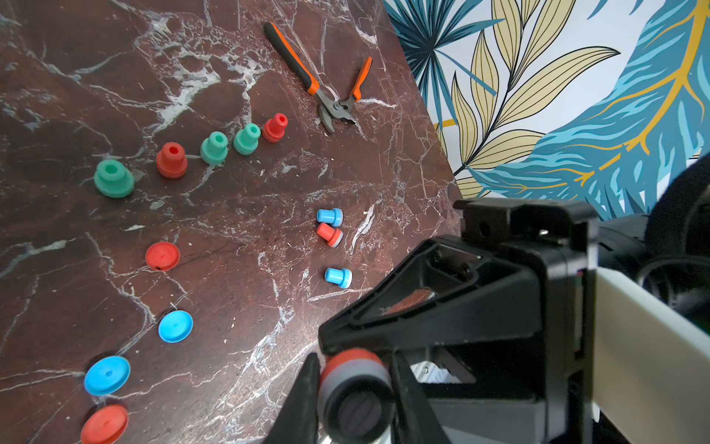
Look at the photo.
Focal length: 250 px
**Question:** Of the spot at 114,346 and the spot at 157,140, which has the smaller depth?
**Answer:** the spot at 114,346

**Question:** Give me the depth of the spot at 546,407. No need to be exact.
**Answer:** 0.09m

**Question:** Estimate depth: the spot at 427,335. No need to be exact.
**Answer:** 0.09m

